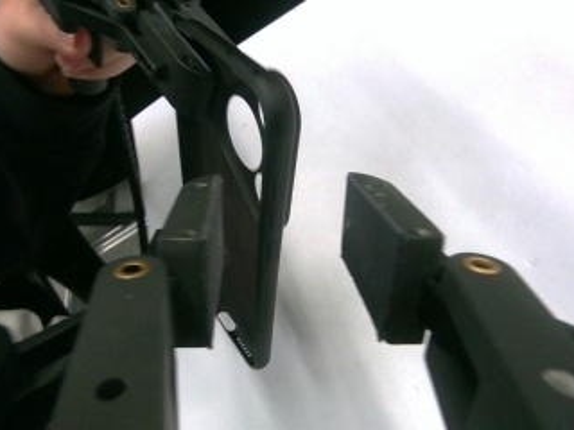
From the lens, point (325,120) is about 355 mm away.
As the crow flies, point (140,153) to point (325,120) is 235 mm.
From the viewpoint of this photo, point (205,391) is 262 mm away.
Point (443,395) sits 75 mm from the camera.
